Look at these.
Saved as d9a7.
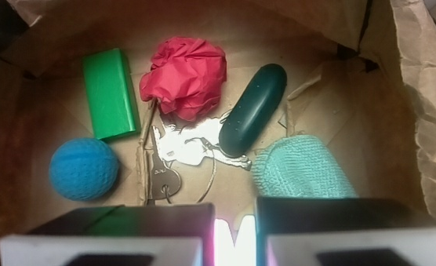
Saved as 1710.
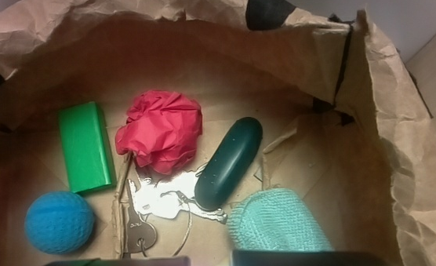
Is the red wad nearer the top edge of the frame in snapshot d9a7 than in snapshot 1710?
Yes.
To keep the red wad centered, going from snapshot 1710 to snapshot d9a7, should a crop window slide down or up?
Up.
